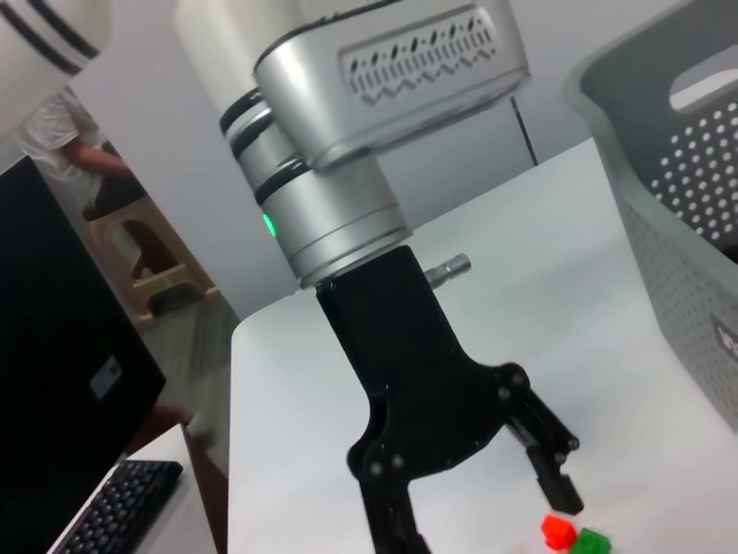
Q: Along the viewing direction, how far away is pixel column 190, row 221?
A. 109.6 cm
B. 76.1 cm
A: B. 76.1 cm
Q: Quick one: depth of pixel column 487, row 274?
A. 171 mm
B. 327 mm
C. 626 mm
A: C. 626 mm
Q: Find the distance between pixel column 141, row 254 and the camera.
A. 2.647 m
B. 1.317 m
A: A. 2.647 m
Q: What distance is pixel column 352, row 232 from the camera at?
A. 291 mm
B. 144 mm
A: A. 291 mm
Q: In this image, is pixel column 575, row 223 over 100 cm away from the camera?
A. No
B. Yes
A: A. No
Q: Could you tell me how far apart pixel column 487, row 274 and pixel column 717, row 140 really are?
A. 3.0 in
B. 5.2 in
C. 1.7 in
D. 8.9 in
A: D. 8.9 in
